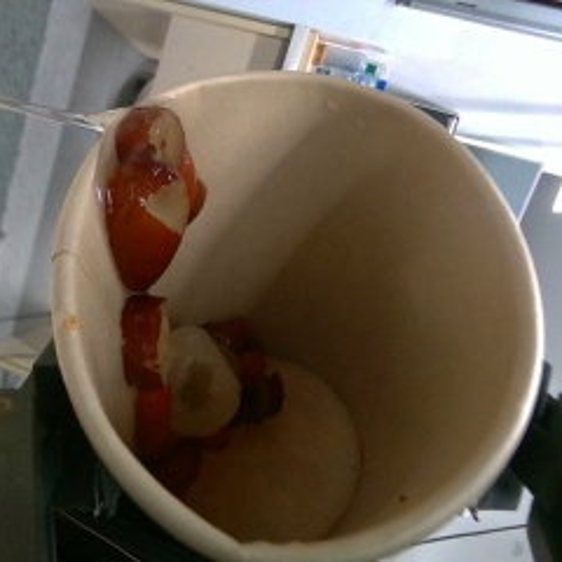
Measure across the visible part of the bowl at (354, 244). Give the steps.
Physical size ≈ 7.0 cm
Opposite edges: (55, 316), (539, 316)
Size in the image = 539 − 55 = 484 px
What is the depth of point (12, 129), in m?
1.41
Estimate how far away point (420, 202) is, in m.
0.10
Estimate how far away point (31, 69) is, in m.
1.40
